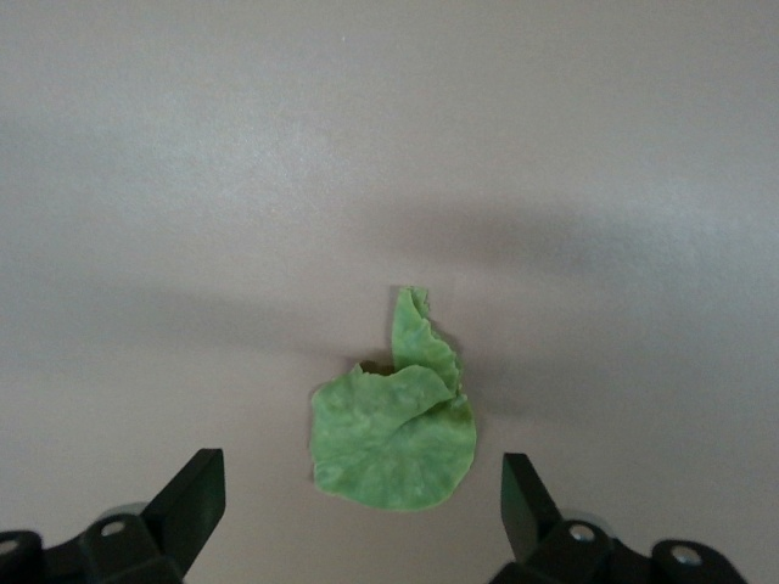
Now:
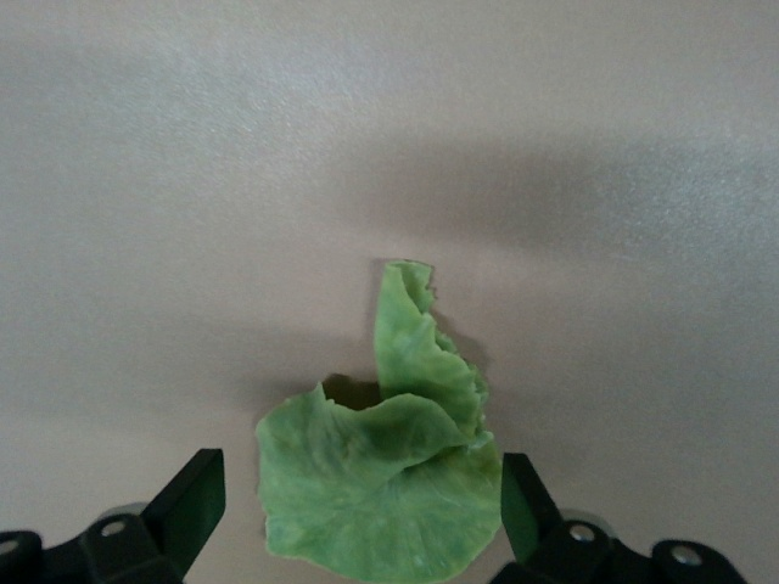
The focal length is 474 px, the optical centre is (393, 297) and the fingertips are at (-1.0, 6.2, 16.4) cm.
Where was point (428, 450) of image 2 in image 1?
[427, 403]
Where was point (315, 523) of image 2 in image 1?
[351, 464]
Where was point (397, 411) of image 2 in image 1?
[408, 377]
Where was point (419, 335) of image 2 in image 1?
[420, 331]
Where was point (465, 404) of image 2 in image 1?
[449, 375]
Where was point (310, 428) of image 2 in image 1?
[351, 394]
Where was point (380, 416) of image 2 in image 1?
[397, 380]
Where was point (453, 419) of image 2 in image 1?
[443, 381]
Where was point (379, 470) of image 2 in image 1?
[396, 417]
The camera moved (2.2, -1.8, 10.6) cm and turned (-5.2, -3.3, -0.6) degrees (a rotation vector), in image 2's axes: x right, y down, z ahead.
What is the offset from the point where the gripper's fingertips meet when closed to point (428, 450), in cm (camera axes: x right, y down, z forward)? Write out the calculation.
In image 1: (427, 403)
Lens distortion: small
Without the rotation = (427, 403) rotated by (5.2, 3.3, 0.6) degrees = (453, 360)
Parallax in y = 360 - 450 = -90 px
Pixels from centre = 360 - 297 = 63 px
Depth = (focal length * move down - pixels from centre * move ahead) / parallax = (474 * (-1.8) - 63 * 10.6) / (-90) = (-853.2 - 667.8) / (-90) = -1521 / (-90) = 16.9 cm
Right of the camera = (x - centre x) * depth / focal length = (428 - 393) * 16.9 / 474 = 1.2 cm
Down from the camera = (y - centre y) * depth / focal length = (450 - 297) * 16.9 / 474 = 5.5 cm
Offset = (right, down, depth) - fingertips = (1.2, 5.5, 16.9) - (-1.0, 6.2, 16.4) = (2.2, -0.7, 0.5) cm
Between the fingers? maybe
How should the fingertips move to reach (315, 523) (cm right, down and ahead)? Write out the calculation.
In image 1: (351, 464)
Lens distortion: small
Without the rotation = (351, 464) rotated by (5.2, 3.3, 0.6) degrees = (378, 416)
Parallax in y = 416 - 523 = -107 px
Pixels from centre = 416 - 297 = 119 px
Depth = (focal length * move down - pixels from centre * move ahead) / parallax = (474 * (-1.8) - 119 * 10.6) / (-107) = (-853.2 - 1261.4) / (-107) = -2114.6 / (-107) = 19.8 cm
Right of the camera = (x - centre x) * depth / focal length = (315 - 393) * 19.8 / 474 = -3.3 cm
Down from the camera = (y - centre y) * depth / focal length = (523 - 297) * 19.8 / 474 = 9.4 cm
Offset = (right, down, depth) - fingertips = (-3.3, 9.4, 19.8) - (-1.0, 6.2, 16.4) = (-2.3, 3.2, 3.4) cm
Between the fingers? no
